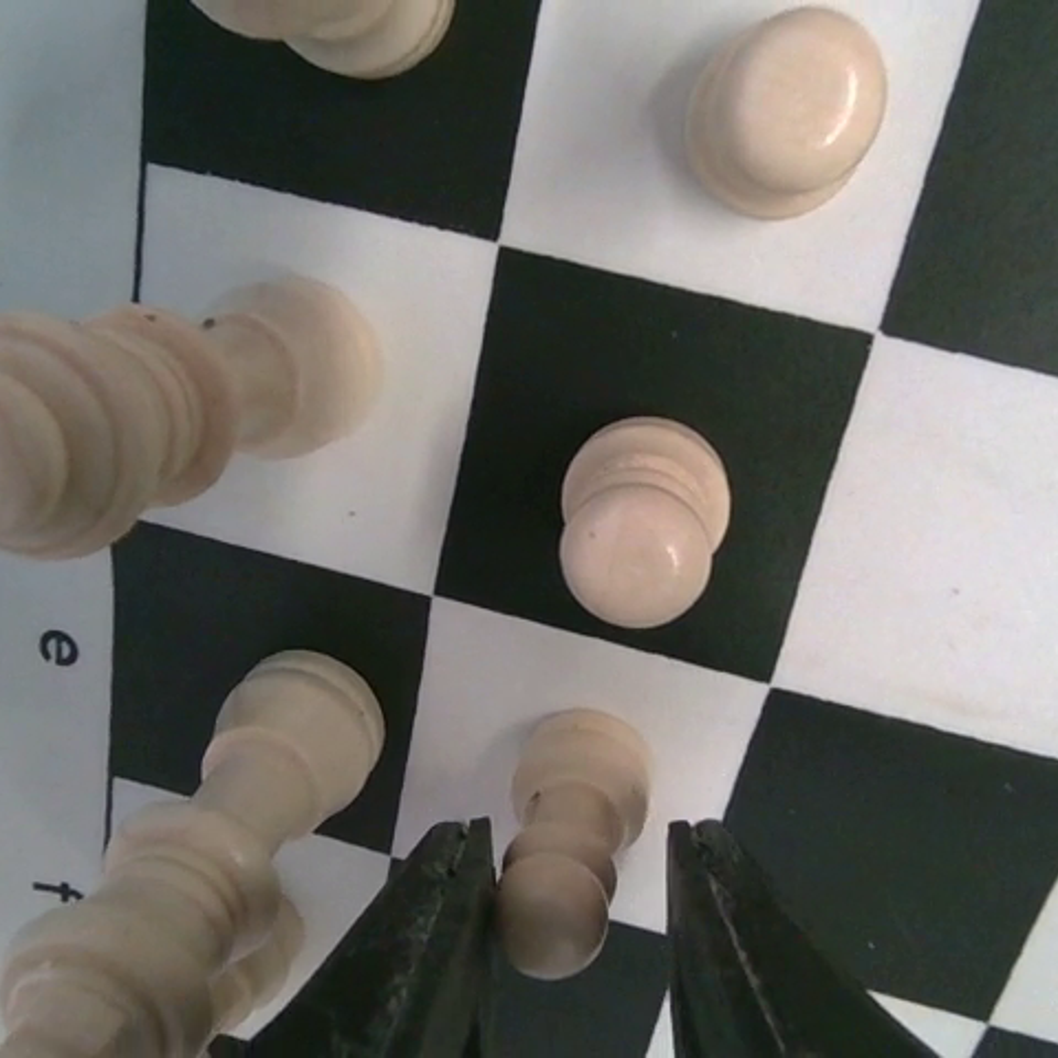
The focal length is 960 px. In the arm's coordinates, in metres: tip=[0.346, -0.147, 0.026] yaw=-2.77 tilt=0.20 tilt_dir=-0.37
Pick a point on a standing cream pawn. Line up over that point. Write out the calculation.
Standing cream pawn: at (576, 805)
Where the gripper would land: (577, 871)
Error right in the image ~ -0.001 m
Error up in the image ~ 0.007 m
Image right, in the arm's axes = (cos(yaw), sin(yaw)) = (cos(-2.77), sin(-2.77)) = (-0.932, -0.363)
Image up, in the arm's axes = (-sin(yaw), cos(yaw)) = (0.363, -0.932)
Move = error right * image right + error up * image up = -0.001 * (-0.932, -0.363) + 0.007 * (0.363, -0.932) = (0.003, -0.006) m
New position = tip + move = (0.346, -0.147) + (0.003, -0.006) = (0.349, -0.153) m
Distance to move = sqrt(0.003**2 + (-0.006)**2) = 0.007 m
Lined up to begin with (within 0.02 m)? 0.007 < 0.02, so yes
